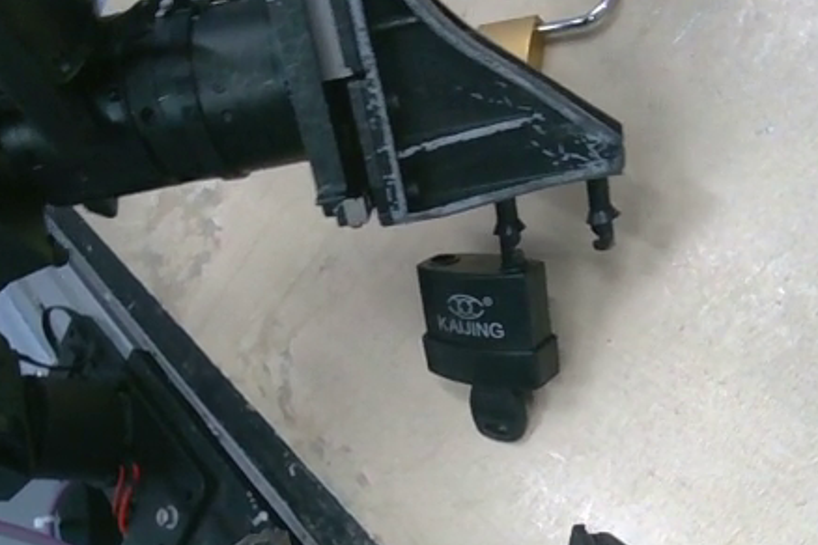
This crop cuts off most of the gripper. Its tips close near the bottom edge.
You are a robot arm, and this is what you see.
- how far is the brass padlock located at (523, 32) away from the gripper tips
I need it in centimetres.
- The brass padlock located at (523, 32) is 27.2 cm away.
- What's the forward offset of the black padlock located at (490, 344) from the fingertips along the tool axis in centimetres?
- Around 14.3 cm forward.
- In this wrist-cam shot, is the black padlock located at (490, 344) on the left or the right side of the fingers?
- Right!
